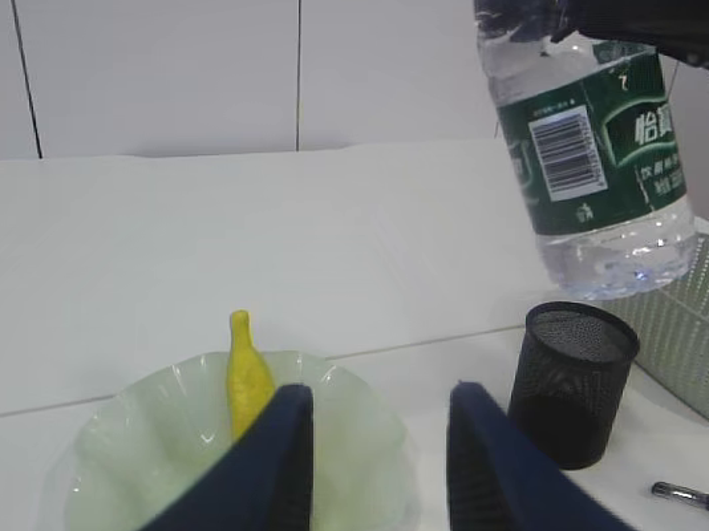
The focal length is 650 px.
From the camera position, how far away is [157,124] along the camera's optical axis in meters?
1.044

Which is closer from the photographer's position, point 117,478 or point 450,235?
point 117,478

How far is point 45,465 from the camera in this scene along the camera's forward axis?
0.492 m

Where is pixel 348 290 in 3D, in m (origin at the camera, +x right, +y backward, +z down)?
(-0.007, -0.735, 0.028)

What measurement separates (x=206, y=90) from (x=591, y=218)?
0.893 m

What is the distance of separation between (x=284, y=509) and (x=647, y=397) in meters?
0.583

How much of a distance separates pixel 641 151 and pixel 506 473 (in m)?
0.190

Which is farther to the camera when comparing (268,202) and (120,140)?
(120,140)

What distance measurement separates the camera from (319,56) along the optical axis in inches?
42.01

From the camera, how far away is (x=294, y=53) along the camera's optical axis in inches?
41.39

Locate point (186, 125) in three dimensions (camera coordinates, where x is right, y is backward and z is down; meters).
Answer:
(-0.270, -1.060, -0.226)

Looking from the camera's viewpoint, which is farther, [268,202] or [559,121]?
[268,202]

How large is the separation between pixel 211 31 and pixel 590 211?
87.2cm

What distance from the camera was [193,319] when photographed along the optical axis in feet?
2.193

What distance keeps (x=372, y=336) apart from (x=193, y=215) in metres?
0.353

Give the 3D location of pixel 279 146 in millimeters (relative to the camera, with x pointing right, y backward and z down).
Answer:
(-129, -1129, -205)

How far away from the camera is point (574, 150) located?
0.244m

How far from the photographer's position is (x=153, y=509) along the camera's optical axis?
0.453 meters

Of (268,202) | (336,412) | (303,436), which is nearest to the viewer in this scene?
(303,436)

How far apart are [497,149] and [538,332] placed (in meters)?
0.737

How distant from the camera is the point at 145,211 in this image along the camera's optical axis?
0.887 meters

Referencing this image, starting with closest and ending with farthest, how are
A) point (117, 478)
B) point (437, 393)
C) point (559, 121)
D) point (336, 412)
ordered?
point (559, 121)
point (117, 478)
point (336, 412)
point (437, 393)

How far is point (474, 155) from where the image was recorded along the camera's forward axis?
1159mm
